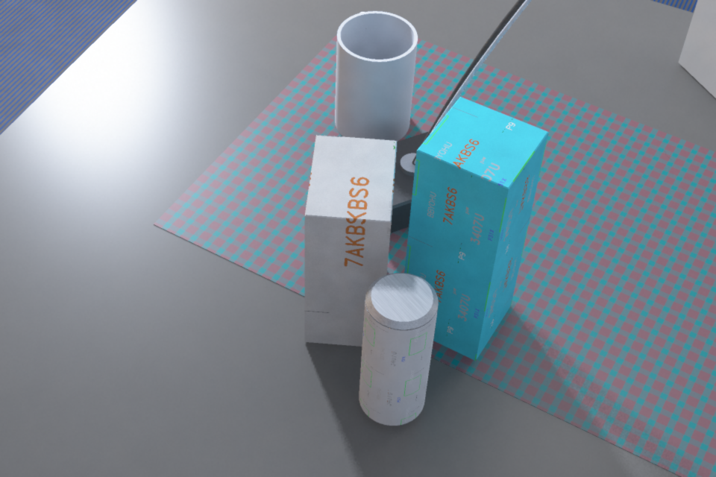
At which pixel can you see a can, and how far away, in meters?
[397, 347], 0.823 meters

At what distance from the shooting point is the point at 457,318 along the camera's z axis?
0.93m

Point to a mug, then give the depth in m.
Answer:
[374,83], 1.058 m

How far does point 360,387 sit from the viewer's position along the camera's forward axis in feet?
2.95

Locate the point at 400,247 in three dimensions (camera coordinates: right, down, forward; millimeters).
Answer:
(39, 8, 1033)

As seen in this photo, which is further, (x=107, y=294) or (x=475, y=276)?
(x=107, y=294)

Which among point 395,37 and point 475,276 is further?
point 395,37

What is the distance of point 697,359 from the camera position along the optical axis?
3.149 feet

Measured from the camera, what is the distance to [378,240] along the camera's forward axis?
2.805ft

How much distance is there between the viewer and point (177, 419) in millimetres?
903

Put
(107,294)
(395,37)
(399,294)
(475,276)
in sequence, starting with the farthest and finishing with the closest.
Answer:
(395,37) → (107,294) → (475,276) → (399,294)

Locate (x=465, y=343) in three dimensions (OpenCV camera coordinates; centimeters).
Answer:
(8.9, 8.7, 94.1)

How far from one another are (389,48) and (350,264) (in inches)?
12.47

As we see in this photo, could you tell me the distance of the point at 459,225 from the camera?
849 millimetres

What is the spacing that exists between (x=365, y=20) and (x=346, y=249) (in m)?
0.31

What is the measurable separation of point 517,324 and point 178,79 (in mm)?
449

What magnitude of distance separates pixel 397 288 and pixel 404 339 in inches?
1.49

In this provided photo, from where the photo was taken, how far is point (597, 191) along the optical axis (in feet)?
3.57

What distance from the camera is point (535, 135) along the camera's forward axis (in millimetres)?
834
